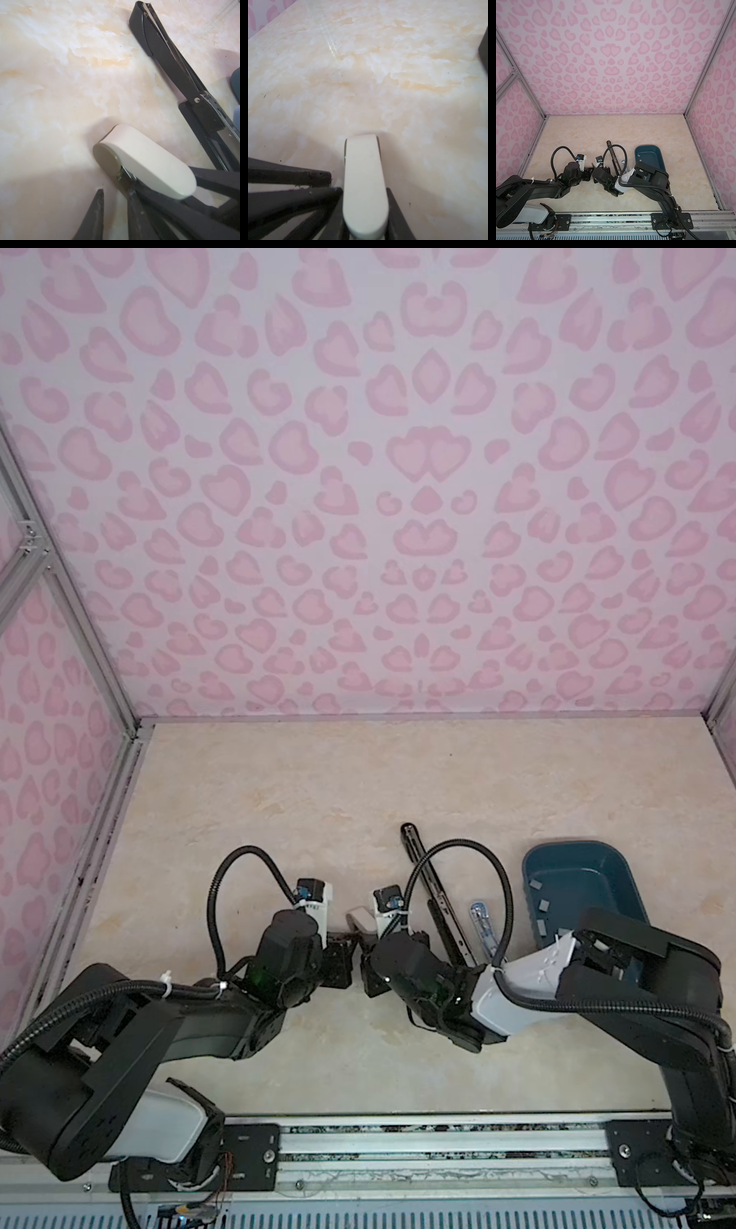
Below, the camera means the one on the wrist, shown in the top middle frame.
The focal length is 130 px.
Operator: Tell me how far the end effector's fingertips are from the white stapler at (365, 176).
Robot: Around 2.6cm to the white stapler at (365, 176).
